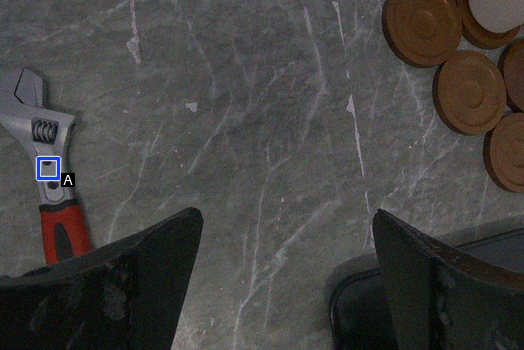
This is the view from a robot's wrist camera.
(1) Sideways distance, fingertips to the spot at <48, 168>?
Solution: 22.1 centimetres to the left.
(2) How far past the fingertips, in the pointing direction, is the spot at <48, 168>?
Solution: Approximately 10.0 centimetres.
